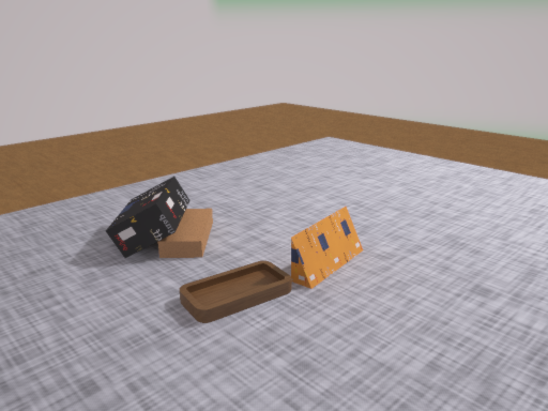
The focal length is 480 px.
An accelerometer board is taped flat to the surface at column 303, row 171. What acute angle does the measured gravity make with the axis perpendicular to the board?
about 0°
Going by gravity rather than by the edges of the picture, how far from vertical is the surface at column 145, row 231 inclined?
about 0°
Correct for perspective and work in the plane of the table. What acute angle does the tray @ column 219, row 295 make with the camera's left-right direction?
about 34°
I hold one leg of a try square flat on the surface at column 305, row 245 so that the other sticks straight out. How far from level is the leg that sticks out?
about 27°
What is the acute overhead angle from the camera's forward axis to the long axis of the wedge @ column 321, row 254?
about 38°
